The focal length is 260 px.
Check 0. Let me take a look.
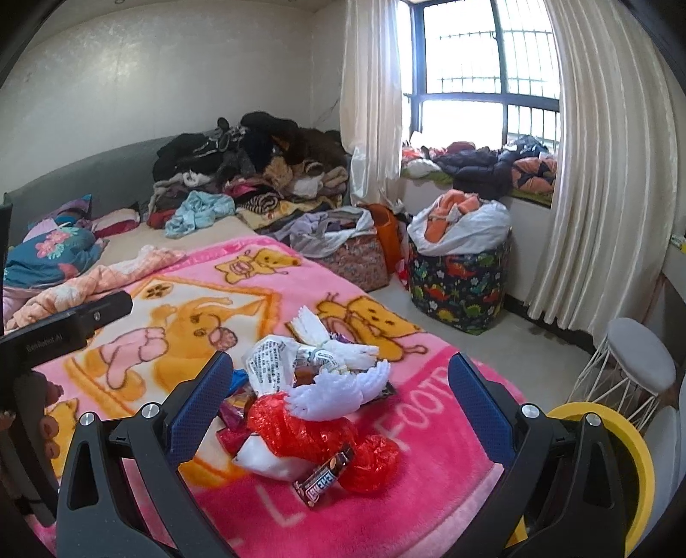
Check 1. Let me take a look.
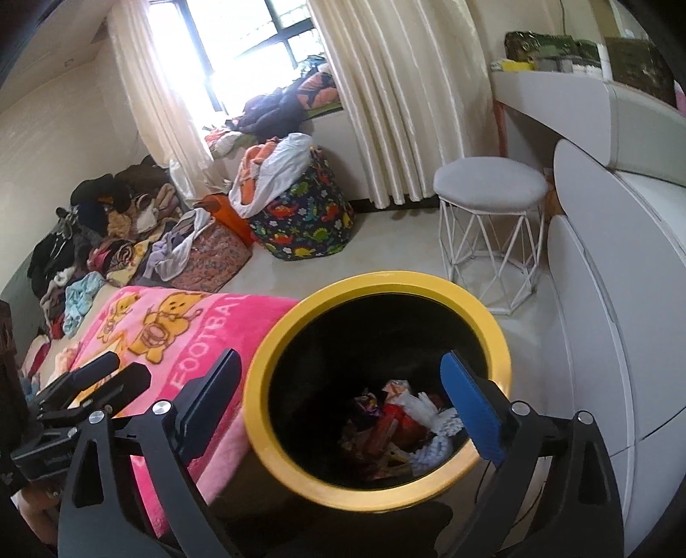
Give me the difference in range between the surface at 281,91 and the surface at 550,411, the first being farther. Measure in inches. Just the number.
30.5
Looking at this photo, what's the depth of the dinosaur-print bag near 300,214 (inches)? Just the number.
46.1
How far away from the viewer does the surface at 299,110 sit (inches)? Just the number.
46.8
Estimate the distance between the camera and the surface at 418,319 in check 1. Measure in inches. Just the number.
12.8
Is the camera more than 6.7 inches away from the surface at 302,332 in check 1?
Yes
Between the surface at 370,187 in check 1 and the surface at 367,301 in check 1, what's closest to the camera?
surface at 367,301 in check 1
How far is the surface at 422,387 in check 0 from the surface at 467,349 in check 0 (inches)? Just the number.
36.2
